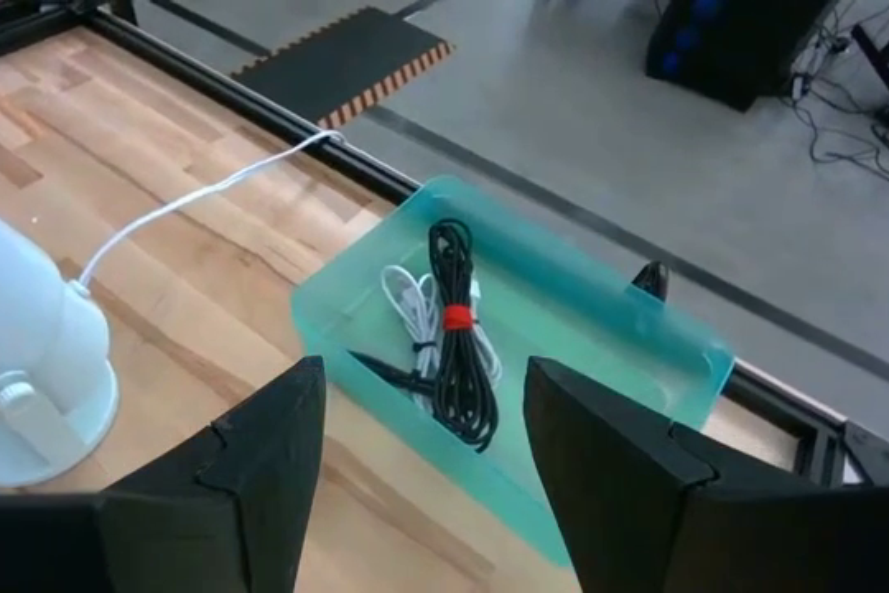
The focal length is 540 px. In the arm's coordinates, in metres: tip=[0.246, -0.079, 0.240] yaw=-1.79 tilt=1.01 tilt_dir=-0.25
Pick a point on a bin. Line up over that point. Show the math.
Bin: pixel (651, 353)
Where the gripper would land: (383, 590)
Offset right in the image ≈ 0.205 m
Offset up in the image ≈ 0.160 m
Image right, in the arm's axes = (cos(yaw), sin(yaw)) = (cos(-1.79), sin(-1.79)) = (-0.217, -0.976)
Image up, in the arm's axes = (-sin(yaw), cos(yaw)) = (0.976, -0.217)
Move = offset right × image right + offset up × image up = 0.205 × (-0.217, -0.976) + 0.160 × (0.976, -0.217) = (0.112, -0.235) m
Goal = tip + move = (0.246, -0.079) + (0.112, -0.235) = (0.358, -0.314) m
Length of the move = √(0.112² + (-0.235)²) = 0.260 m
Lined up before the move (within 0.02 m)? 0.260 ≥ 0.02, so no
